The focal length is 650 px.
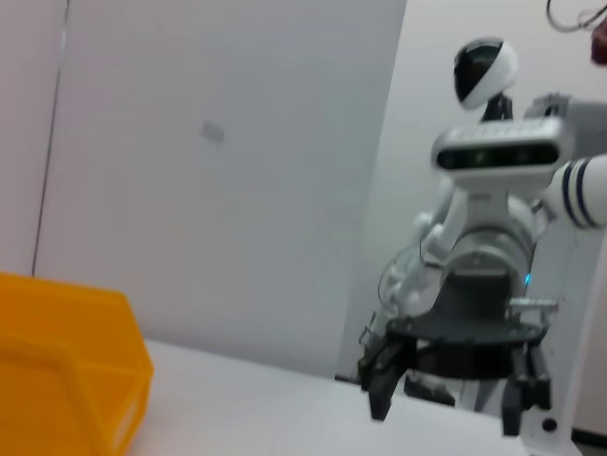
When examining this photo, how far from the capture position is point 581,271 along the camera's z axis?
2.278m

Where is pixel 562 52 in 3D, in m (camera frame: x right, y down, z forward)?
(0.954, -0.649, 2.468)

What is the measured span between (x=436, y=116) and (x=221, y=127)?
181.3 centimetres

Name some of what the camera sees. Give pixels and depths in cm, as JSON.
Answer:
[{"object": "trash can", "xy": [46, 363], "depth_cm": 40.9}]

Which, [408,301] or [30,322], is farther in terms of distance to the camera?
[408,301]

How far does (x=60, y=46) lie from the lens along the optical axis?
0.788 metres

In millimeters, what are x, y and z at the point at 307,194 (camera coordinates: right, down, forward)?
(5, -42, 812)

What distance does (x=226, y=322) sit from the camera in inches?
32.48

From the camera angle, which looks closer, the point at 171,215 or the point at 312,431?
the point at 312,431

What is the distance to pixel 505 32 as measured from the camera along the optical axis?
2.446 meters

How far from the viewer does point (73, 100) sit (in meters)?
0.804

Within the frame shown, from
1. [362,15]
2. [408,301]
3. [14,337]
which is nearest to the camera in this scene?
[14,337]

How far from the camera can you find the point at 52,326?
0.534 metres

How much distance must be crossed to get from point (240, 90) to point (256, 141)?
0.066 metres

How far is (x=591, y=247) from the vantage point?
226.0 cm

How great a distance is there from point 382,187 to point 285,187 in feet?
5.724

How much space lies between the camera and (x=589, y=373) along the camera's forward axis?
111.92 inches

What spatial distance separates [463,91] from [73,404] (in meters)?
1.823
